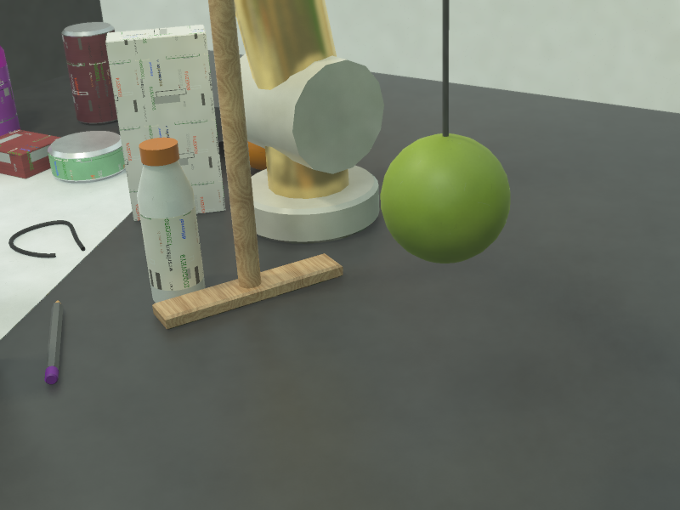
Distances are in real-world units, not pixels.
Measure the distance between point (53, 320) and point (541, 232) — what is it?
0.436 metres

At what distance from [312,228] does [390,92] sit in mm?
496

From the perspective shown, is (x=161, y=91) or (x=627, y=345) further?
(x=161, y=91)

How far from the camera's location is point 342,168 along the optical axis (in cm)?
85.6

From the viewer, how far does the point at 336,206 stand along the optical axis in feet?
2.809

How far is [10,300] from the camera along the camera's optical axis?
792 mm

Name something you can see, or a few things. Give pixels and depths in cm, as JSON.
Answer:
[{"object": "can", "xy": [90, 72], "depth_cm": 119.2}, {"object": "box", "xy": [167, 105], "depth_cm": 88.8}]

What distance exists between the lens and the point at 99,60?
1189 mm

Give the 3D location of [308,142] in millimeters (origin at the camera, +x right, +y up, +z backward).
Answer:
(-27, 99, -822)

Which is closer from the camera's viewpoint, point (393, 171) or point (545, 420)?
point (393, 171)

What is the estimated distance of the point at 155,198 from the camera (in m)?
0.729

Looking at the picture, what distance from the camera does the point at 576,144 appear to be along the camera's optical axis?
3.515ft

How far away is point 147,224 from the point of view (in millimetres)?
742

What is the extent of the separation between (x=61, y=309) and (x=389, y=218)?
1.276ft

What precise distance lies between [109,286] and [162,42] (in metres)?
0.233

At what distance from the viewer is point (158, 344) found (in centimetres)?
71.6

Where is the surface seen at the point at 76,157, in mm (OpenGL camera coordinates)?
(-286, 106, -1018)

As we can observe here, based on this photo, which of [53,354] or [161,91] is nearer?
[53,354]
